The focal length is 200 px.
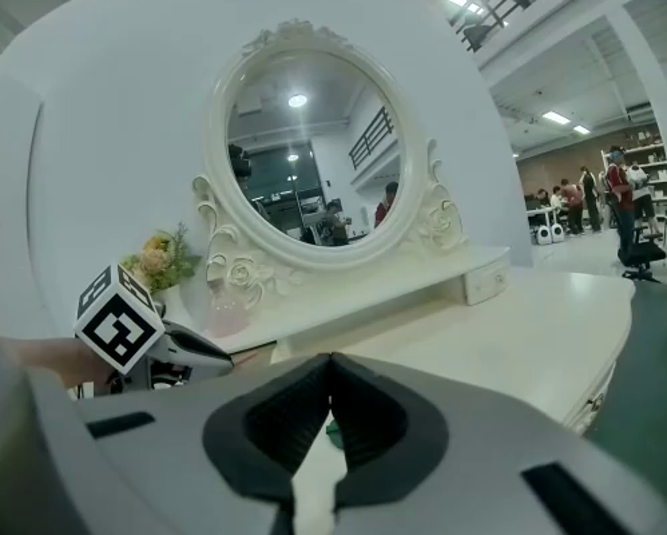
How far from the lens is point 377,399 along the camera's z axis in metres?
0.072

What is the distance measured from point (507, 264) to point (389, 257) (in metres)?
0.290

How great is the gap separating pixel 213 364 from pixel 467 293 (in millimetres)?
474

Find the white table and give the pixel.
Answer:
[532,317]

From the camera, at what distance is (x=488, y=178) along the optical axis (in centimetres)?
56.0

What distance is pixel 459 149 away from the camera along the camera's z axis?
0.521 metres

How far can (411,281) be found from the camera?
394 millimetres

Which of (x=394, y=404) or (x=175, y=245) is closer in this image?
(x=394, y=404)

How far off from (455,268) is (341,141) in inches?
17.23

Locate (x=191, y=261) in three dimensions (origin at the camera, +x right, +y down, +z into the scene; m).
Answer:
(-0.325, -0.011, 0.406)

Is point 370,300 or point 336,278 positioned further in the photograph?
point 336,278

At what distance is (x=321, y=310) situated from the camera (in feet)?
1.210

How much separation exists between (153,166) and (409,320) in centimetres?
71.5

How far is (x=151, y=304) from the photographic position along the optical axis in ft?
0.550

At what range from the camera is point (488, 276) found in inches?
15.00

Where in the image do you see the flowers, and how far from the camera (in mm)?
(162, 261), 316 mm

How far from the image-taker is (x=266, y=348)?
1.100 feet

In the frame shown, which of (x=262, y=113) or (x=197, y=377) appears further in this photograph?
(x=262, y=113)

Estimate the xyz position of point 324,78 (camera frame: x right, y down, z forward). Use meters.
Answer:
(-0.026, -0.530, 0.432)
